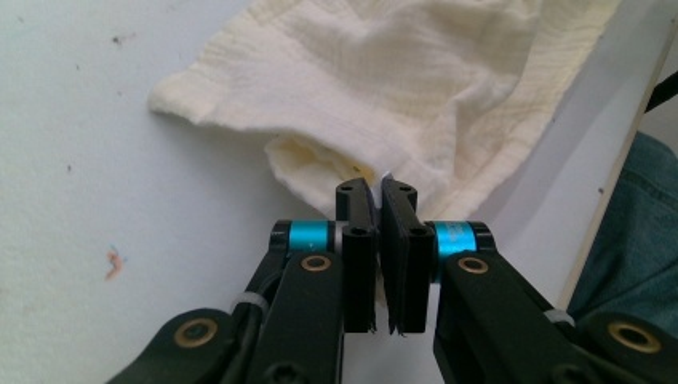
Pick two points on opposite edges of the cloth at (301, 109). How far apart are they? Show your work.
Real span: about 20.5 cm
Opposite edges: (152, 109), (554, 109)
Apparent span = 554 - 152 = 402 px
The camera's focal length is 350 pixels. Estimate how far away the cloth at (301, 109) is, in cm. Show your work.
Depth = focal length * real span / apparent span = 350 * 20.5 / 402 = 17.8 cm
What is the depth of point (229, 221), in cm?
14.9
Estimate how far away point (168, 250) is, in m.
0.140
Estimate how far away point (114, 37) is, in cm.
20.0
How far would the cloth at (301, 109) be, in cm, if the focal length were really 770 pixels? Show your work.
Depth = focal length * real span / apparent span = 770 * 20.5 / 402 = 39.3 cm
